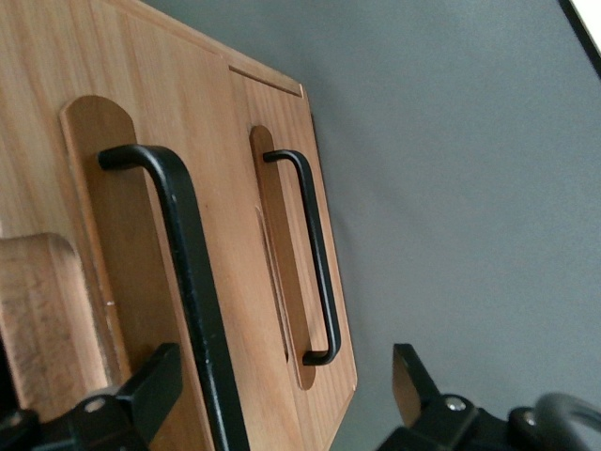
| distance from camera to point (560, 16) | 296 mm |
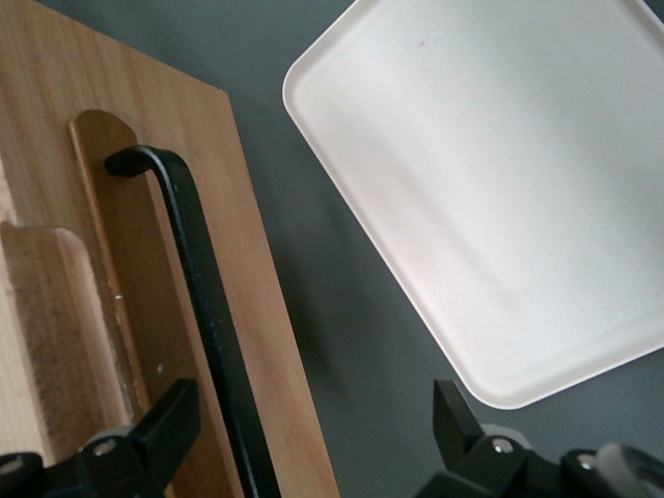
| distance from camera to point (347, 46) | 386 mm |
